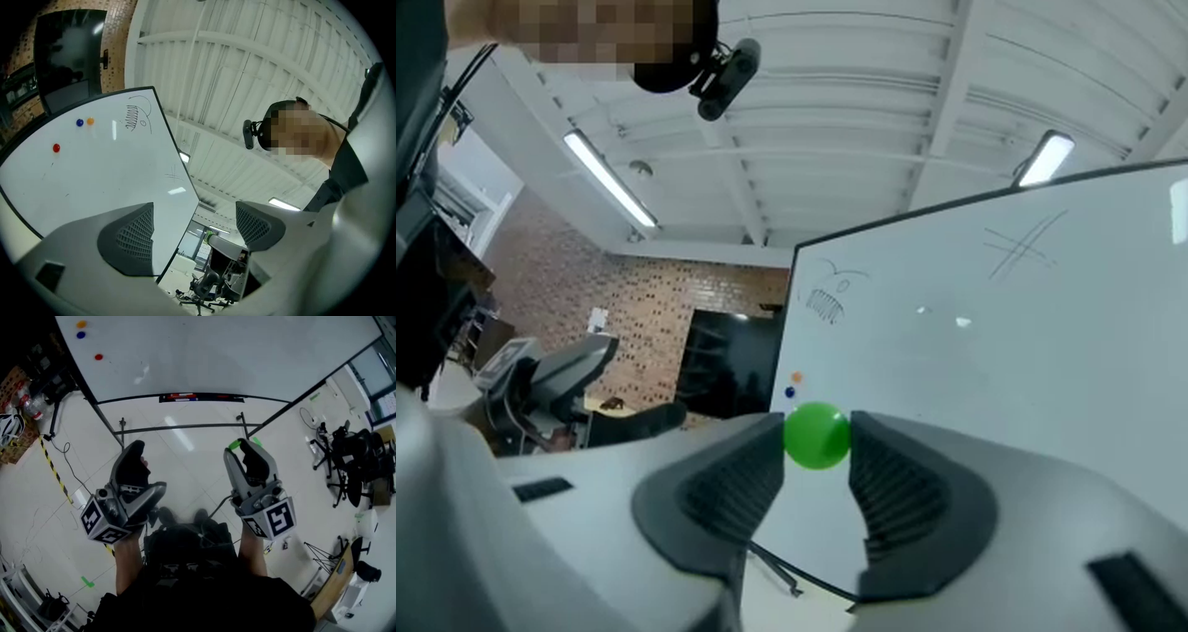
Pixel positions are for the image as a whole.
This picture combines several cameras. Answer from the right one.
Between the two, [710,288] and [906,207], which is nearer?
[906,207]

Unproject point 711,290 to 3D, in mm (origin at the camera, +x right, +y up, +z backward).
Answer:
(-886, 274, -2734)

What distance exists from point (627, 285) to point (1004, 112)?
4107mm

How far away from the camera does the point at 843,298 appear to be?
24.28 inches

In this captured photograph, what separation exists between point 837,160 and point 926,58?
94.7 centimetres

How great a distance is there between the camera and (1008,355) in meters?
0.343

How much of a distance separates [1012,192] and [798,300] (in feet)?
1.994

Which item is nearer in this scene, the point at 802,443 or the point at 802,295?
the point at 802,443

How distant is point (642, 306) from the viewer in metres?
2.842

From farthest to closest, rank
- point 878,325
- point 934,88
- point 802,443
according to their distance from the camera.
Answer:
point 934,88
point 878,325
point 802,443

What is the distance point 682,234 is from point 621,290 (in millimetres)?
1062

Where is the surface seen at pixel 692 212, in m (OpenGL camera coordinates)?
(-1.181, 1.176, -2.686)

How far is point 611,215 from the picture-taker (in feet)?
9.630

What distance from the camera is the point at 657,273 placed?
9.665ft

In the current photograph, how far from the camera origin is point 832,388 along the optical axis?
1.855 ft

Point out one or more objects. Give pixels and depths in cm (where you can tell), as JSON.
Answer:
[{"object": "whiteboard", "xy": [1055, 346]}, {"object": "green magnet", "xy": [817, 433], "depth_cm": 10.6}]

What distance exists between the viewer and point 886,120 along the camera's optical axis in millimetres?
1247

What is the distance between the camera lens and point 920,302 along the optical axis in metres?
0.481
